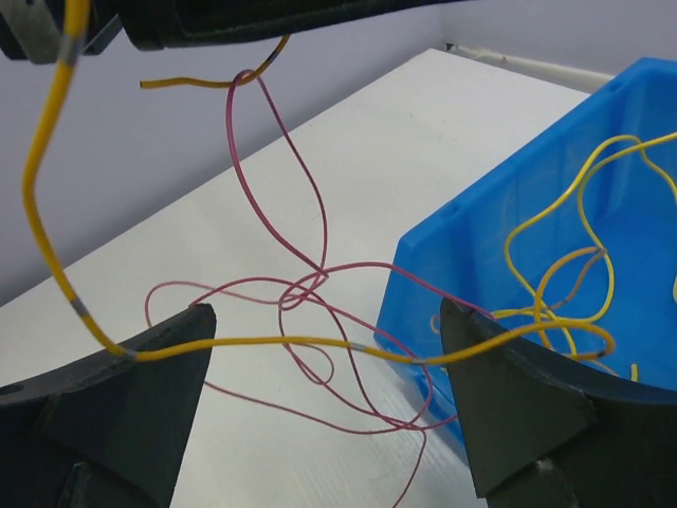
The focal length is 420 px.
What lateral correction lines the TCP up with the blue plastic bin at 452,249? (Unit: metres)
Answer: From here, 0.07 m right.
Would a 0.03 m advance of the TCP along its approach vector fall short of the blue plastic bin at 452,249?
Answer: yes
